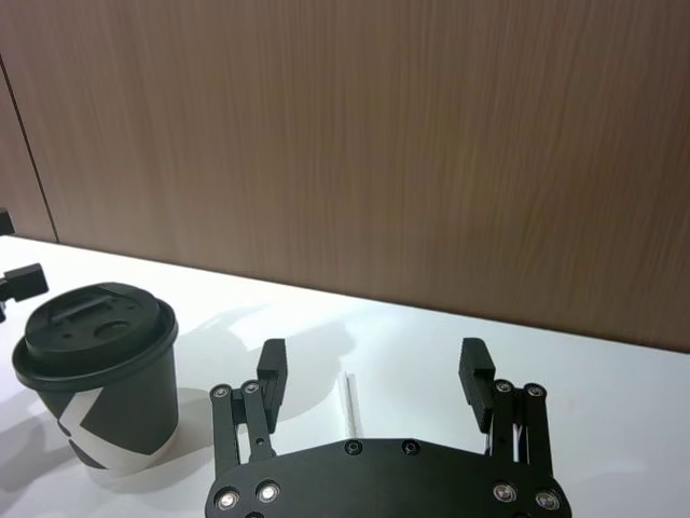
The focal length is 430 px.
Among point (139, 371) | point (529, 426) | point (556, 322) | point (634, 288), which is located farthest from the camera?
point (556, 322)

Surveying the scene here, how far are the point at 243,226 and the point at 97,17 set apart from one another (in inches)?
10.53

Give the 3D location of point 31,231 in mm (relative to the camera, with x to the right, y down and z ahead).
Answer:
(-477, -42, 635)

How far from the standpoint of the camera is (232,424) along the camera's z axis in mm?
139

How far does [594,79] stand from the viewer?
0.323m

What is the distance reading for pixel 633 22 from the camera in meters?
0.301

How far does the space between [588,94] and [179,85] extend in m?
0.391

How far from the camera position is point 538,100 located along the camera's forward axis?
342 millimetres

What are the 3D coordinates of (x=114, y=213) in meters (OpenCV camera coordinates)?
(-0.311, -0.061, 0.563)

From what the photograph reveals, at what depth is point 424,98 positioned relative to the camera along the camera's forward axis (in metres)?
0.372

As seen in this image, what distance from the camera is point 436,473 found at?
0.105 metres

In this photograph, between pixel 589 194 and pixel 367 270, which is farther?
pixel 367 270

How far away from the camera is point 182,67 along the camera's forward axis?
1.440 ft

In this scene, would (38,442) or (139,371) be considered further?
(38,442)

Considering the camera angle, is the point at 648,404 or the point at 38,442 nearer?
the point at 38,442

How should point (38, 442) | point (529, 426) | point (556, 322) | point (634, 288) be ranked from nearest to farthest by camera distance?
point (529, 426) → point (38, 442) → point (634, 288) → point (556, 322)

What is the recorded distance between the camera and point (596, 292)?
393mm

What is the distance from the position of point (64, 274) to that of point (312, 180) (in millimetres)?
356

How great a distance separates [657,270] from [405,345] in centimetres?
23.0

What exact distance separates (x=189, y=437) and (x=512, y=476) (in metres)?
0.265

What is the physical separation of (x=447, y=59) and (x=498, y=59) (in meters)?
0.040

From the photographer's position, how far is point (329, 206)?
0.451m

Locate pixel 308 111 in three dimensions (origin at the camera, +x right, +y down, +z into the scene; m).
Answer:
(-0.037, -0.144, 0.413)
